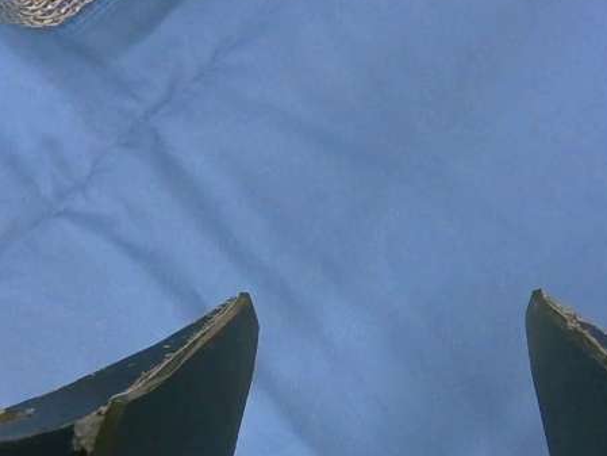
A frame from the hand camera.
Q1. What's the depth to the spot at pixel (134, 371)?
A1. About 0.099 meters.

Q2. If I'm looking through this camera, how far away is the spot at pixel (8, 160)?
A2. About 0.282 meters.

Q3. Which one's nearer, the spot at pixel (58, 207) or the spot at pixel (198, 353)?
A3. The spot at pixel (198, 353).

Q4. Estimate the real-world distance between the spot at pixel (284, 119) and the spot at pixel (310, 146).
A4. About 0.017 meters.

Q5. dist the spot at pixel (134, 371) to the spot at pixel (58, 207)?
A5. About 0.198 meters.

Q6. In this photo, does the spot at pixel (180, 99) lie less than 0.1 meters from the point the shot was taken from? (Y/N)
A6. N.

Q7. Please compute the straight-line distance between the spot at pixel (8, 160) and the spot at pixel (180, 99).
A7. About 0.079 meters.

Q8. Looking at this photo, what's the depth of the spot at pixel (284, 119)?
A8. About 0.276 meters.

